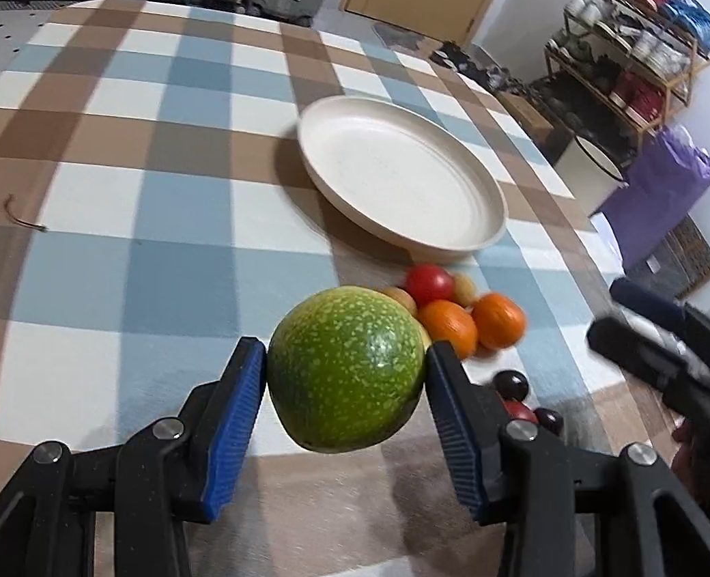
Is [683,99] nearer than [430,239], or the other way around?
[430,239]

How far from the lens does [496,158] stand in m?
0.49

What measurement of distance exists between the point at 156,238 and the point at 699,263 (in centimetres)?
170.4

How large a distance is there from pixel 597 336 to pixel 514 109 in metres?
1.65

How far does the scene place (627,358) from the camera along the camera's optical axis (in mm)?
149

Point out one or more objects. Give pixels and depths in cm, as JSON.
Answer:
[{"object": "small twig", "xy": [29, 224], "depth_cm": 19.9}, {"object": "table", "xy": [84, 195], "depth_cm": 22.9}, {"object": "empty cream plate", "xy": [401, 171], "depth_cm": 37.4}, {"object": "green speckled fruit", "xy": [345, 369], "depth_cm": 10.5}, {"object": "shoe rack", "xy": [625, 54], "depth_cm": 118.8}]

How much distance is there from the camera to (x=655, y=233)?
1.24m

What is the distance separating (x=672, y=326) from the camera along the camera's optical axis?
21.0 centimetres

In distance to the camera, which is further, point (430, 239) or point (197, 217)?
point (430, 239)

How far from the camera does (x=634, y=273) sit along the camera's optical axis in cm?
139.1

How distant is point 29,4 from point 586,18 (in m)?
2.39

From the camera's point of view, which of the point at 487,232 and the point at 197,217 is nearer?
the point at 197,217

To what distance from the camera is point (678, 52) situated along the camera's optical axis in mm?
1016

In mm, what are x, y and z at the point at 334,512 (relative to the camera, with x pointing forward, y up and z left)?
(185, -110, 9)

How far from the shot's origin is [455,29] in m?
2.31

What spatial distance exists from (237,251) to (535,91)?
187.3 centimetres

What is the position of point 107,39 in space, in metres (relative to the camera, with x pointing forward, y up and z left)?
(0.341, 0.264, 0.273)

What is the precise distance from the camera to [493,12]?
2190 millimetres
